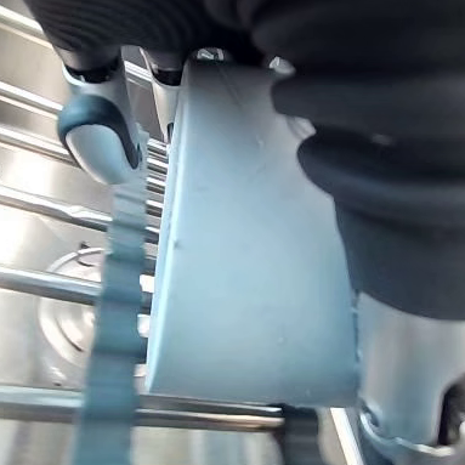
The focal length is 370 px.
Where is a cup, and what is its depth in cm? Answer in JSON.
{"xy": [249, 256], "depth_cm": 8.3}
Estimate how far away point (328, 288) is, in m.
0.082
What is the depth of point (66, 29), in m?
0.095
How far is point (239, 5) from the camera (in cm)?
6.2
